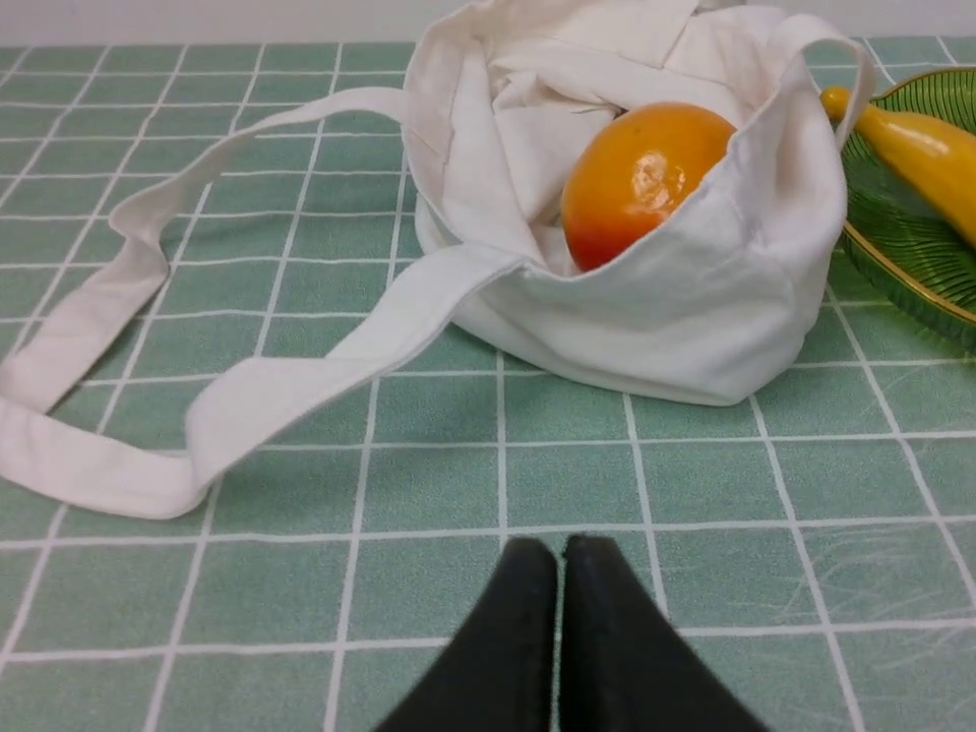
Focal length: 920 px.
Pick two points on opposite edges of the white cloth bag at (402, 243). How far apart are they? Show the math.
True span: about 30.1 cm
Edge pixels: (49, 314), (840, 155)
Span in the image = sqrt((840 - 49)^2 + (314 - 155)^2) = 807 px
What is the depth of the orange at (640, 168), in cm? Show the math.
True span: about 7.0 cm
Edge pixels: (567, 244), (699, 107)
Span in the image = sqrt((699 - 567)^2 + (244 - 107)^2) = 190 px
Depth = focal length * true span / span in the image = 920 * 7.0 / 190 = 33.9 cm
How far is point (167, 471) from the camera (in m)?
0.305
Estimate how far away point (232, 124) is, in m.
0.499
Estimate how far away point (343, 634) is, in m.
0.267
